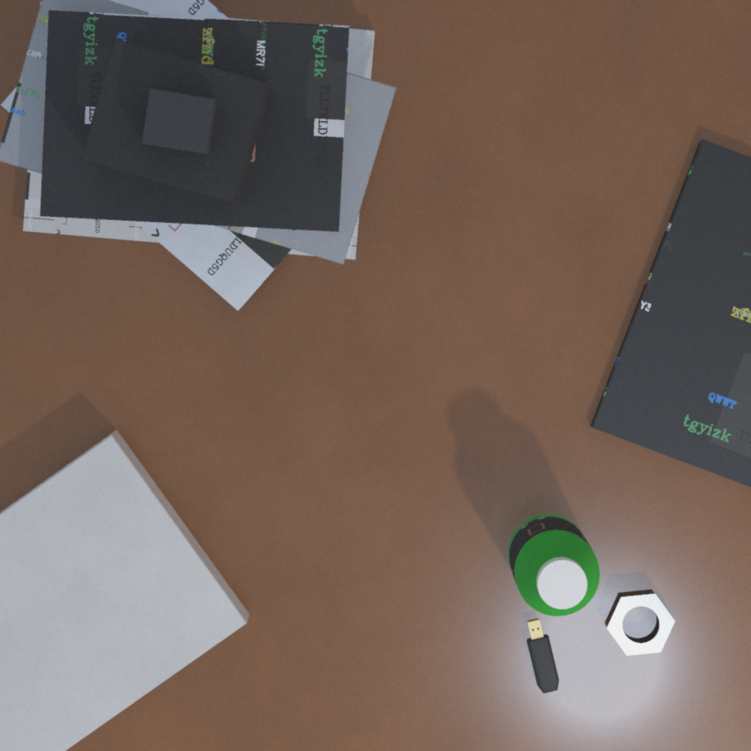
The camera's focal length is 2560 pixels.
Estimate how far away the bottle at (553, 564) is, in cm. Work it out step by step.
Actual size ≈ 5.1 cm
Opposite edges: (516, 583), (590, 546)
Size in pixels = sqrt((590 - 516)^2 + (583 - 546)^2) = 83 px
Depth = focal length * actual size / size in pixels = 2560 * 5.1 / 83 = 157.3 cm
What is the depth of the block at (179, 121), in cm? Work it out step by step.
Actual size ≈ 3.8 cm
Opposite edges: (146, 116), (212, 126)
Size in pixels = sqrt((212 - 146)^2 + (126 - 116)^2) = 67 px
Depth = focal length * actual size / size in pixels = 2560 * 3.8 / 67 = 145.2 cm
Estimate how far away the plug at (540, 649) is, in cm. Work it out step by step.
Actual size ≈ 5.0 cm
Opposite edges: (533, 619), (550, 692)
Size in pixels = sqrt((550 - 533)^2 + (692 - 619)^2) = 75 px
Depth = focal length * actual size / size in pixels = 2560 * 5.0 / 75 = 170.7 cm
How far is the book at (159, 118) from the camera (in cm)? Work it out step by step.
Actual size ≈ 18.0 cm
Opposite edges: (44, 113), (343, 128)
Size in pixels = sqrt((343 - 44)^2 + (128 - 113)^2) = 299 px
Depth = focal length * actual size / size in pixels = 2560 * 18.0 / 299 = 154.1 cm
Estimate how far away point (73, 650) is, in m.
1.650
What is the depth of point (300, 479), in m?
1.678
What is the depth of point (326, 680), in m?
1.688
